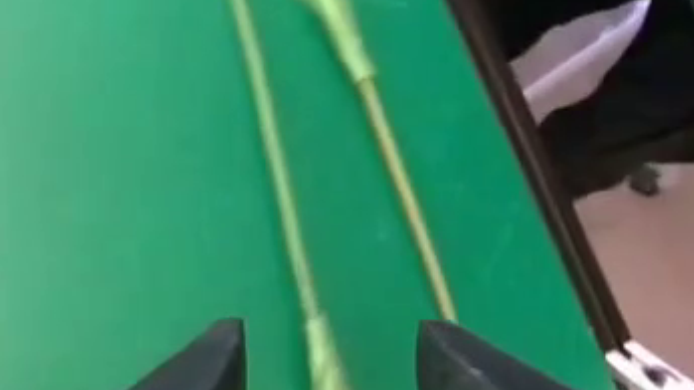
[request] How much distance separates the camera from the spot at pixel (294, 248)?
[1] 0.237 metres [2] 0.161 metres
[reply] [1]
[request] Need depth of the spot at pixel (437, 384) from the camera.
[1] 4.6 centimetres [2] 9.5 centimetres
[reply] [2]
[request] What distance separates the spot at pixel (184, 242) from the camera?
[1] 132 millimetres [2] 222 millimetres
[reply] [2]
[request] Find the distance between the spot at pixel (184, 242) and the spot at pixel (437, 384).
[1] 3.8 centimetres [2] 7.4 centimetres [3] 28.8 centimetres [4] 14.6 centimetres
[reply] [4]
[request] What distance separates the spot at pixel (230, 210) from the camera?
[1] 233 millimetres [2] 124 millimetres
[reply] [1]
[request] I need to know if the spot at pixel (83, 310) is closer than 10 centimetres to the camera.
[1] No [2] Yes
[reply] [1]
